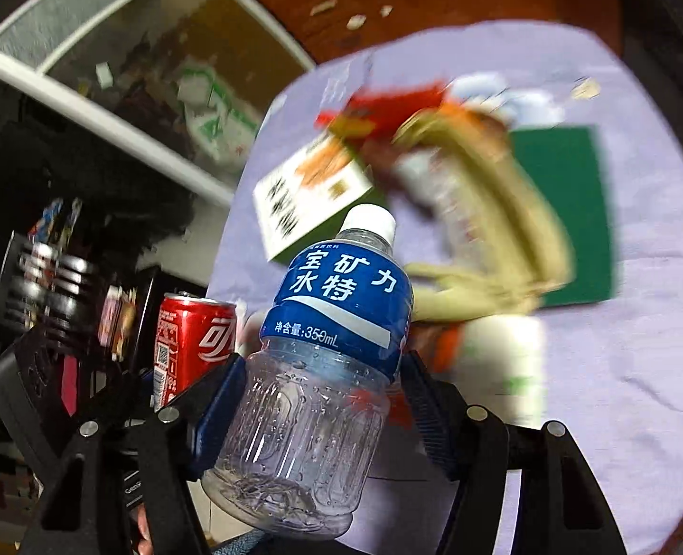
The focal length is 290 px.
Operator: Distance, the point at (x=304, y=209) to the point at (x=387, y=304)?
(A) 14.1 centimeters (B) 9.0 centimeters
Robot: A
Operator: Is the point at (x=241, y=63) in excess of 280 centimeters from the lens?
(A) No (B) Yes
Robot: A
Operator: How far is the point at (x=387, y=304) from where the picture was taken?
(A) 11.6 centimeters (B) 5.6 centimeters
Robot: A
Operator: Check which of the point at (x=309, y=153) and the point at (x=316, y=87) is farther from the camera.
(A) the point at (x=309, y=153) (B) the point at (x=316, y=87)
Robot: B
Operator: Ranking the point at (x=90, y=293) and the point at (x=318, y=187) by distance from the camera, which comes out farther?
(A) the point at (x=318, y=187) (B) the point at (x=90, y=293)
Robot: B
Operator: How far is the point at (x=90, y=293) located from the point at (x=318, y=187)?
(A) 106.5 centimeters (B) 64.5 centimeters (C) 175.8 centimeters (D) 39.1 centimeters
Robot: A
